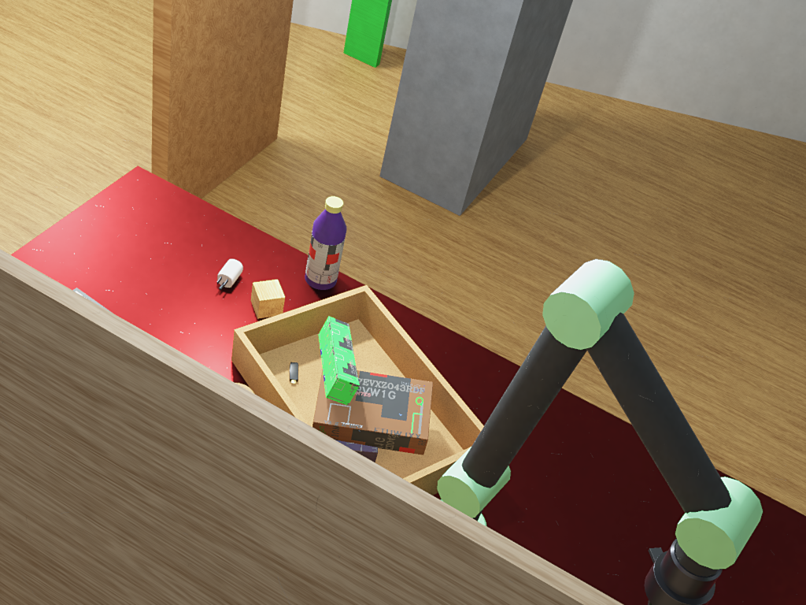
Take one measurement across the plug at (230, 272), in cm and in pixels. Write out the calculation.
Actual size ≈ 5.8 cm
Edges: (219, 287), (238, 262)
Size in pixels = sqrt((238 - 219)^2 + (287 - 262)^2) = 31 px
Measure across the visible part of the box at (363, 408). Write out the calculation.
Actual size ≈ 17.8 cm
Edges: (316, 401), (429, 418)
Size in pixels = sqrt((429 - 316)^2 + (418 - 401)^2) = 114 px
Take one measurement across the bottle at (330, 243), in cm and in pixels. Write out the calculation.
Actual size ≈ 5.8 cm
Edges: (311, 240), (343, 246)
Size in pixels = sqrt((343 - 311)^2 + (246 - 240)^2) = 33 px
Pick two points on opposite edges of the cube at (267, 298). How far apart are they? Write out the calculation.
Actual size ≈ 6.1 cm
Edges: (251, 301), (284, 296)
Size in pixels = sqrt((284 - 251)^2 + (301 - 296)^2) = 33 px
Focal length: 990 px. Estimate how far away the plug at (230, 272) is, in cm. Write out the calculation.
Distance from the camera = focal length * actual size / size in pixels = 990 * 5.8 / 31 = 185.2 cm
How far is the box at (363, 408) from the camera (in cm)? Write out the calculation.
Distance from the camera = focal length * actual size / size in pixels = 990 * 17.8 / 114 = 154.6 cm
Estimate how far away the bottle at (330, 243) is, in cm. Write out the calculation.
Distance from the camera = focal length * actual size / size in pixels = 990 * 5.8 / 33 = 174.0 cm
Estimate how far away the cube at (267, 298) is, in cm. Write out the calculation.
Distance from the camera = focal length * actual size / size in pixels = 990 * 6.1 / 33 = 183.0 cm
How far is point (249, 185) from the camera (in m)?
3.139
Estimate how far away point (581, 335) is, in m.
1.089
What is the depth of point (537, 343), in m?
1.168
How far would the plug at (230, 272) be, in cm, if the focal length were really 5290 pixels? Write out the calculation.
Distance from the camera = focal length * actual size / size in pixels = 5290 * 5.8 / 31 = 989.7 cm
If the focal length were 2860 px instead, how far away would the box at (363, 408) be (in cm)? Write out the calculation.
Distance from the camera = focal length * actual size / size in pixels = 2860 * 17.8 / 114 = 446.6 cm
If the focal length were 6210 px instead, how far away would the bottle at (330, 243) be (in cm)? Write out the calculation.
Distance from the camera = focal length * actual size / size in pixels = 6210 * 5.8 / 33 = 1091.5 cm
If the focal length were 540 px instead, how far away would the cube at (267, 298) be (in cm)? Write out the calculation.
Distance from the camera = focal length * actual size / size in pixels = 540 * 6.1 / 33 = 99.8 cm
